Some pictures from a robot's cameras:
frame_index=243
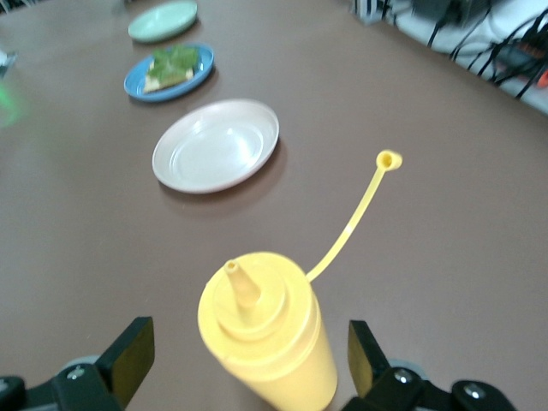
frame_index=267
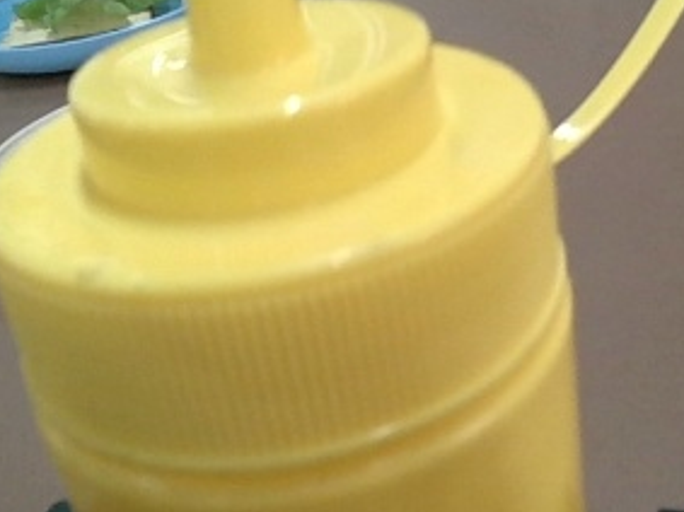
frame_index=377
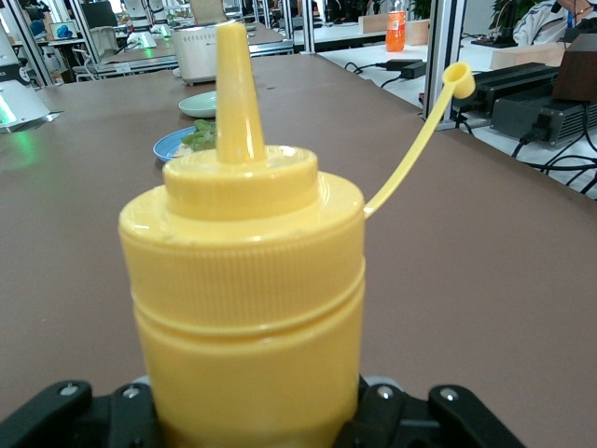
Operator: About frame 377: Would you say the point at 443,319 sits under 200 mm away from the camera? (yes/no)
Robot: no
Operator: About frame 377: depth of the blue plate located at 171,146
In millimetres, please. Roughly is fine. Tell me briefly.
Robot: Somewhere near 672 mm.
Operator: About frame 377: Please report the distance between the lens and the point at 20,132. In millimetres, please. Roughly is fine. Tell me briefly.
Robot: Close to 950 mm.
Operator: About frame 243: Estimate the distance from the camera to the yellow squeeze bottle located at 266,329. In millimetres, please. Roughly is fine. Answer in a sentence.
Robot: I'd estimate 150 mm.
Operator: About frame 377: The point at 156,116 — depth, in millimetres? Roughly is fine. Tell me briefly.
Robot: About 953 mm.
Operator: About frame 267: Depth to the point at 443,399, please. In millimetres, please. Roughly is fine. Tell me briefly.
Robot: 92 mm, roughly.
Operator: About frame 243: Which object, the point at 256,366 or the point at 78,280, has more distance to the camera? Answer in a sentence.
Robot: The point at 78,280 is further away.
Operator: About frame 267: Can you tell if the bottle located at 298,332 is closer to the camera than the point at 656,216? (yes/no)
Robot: yes
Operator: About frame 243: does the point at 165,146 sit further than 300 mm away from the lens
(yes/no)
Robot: yes
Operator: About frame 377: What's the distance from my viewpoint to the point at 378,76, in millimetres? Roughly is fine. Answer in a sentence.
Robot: The camera is 1153 mm from the point at 378,76.
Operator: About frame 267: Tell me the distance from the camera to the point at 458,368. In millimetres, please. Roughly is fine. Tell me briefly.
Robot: About 91 mm.
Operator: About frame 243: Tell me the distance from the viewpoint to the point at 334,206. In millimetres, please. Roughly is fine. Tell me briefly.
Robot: 401 mm.
